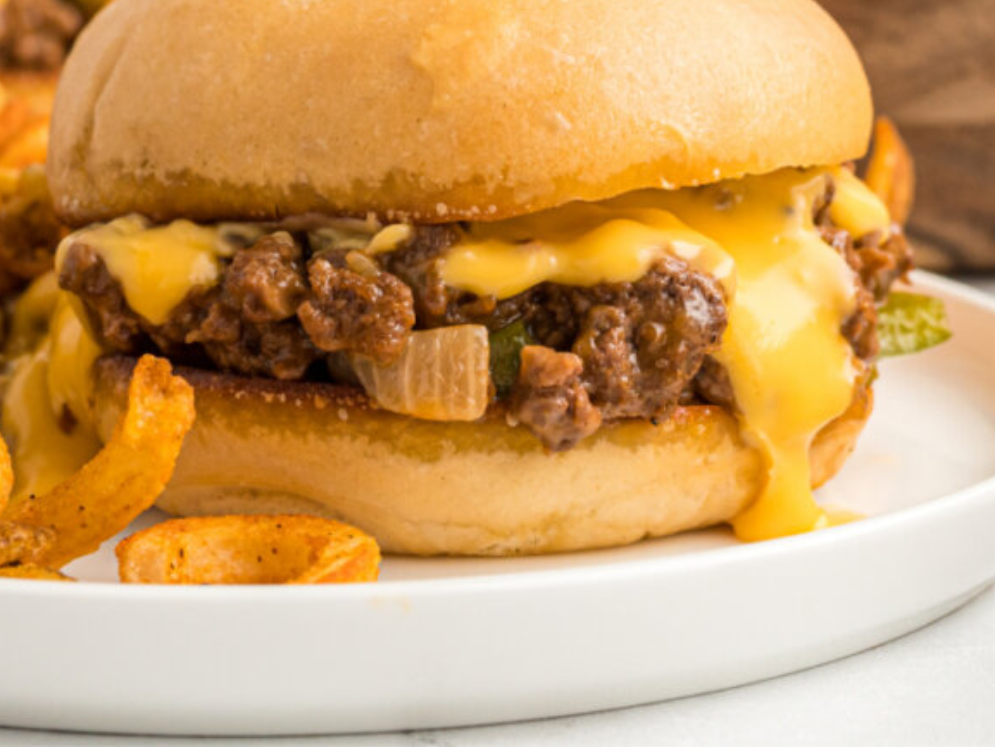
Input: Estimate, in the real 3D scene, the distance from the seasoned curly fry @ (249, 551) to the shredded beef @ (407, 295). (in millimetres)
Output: roughly 40 mm
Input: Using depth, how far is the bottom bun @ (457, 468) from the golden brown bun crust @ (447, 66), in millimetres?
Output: roughly 53 mm
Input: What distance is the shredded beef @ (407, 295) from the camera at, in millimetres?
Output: roughly 398 mm
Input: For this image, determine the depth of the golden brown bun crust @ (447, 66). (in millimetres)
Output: roughly 401 mm
